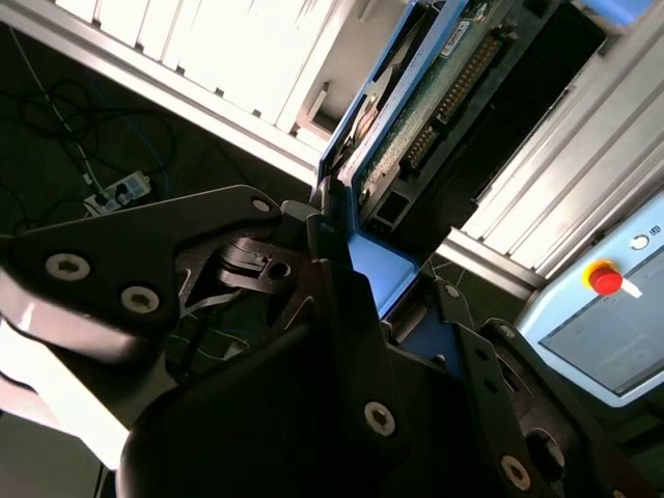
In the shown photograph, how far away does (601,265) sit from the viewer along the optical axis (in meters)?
0.438

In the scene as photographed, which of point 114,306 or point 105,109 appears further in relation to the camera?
point 105,109

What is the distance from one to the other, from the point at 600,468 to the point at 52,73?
1.495 meters

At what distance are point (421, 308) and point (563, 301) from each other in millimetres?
412

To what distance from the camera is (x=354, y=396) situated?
67mm

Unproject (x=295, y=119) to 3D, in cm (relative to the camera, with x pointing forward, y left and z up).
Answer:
(40.4, 3.5, 12.6)

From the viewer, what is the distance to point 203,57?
377 millimetres

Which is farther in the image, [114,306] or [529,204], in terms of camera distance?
[529,204]

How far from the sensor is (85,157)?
4.233ft

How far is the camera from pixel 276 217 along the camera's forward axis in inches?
4.38

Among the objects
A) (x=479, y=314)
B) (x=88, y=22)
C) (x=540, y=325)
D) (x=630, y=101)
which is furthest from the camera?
(x=479, y=314)

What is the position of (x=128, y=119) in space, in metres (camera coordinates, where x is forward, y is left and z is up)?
(1.237, 0.615, 0.387)

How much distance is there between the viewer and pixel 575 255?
1.549ft

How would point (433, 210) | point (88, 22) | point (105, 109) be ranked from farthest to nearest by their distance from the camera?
point (105, 109), point (88, 22), point (433, 210)

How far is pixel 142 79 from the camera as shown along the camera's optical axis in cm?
38.9

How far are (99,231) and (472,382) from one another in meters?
0.080

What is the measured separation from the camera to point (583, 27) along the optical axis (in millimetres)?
98

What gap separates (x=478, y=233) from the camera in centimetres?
46.2

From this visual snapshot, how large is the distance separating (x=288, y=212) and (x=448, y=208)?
0.048m

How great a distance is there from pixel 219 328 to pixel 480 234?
1349 millimetres

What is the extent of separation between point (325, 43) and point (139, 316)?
36.3cm

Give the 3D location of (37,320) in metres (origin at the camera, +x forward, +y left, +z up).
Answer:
(0.063, 0.046, -0.011)

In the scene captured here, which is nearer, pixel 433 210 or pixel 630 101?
pixel 433 210
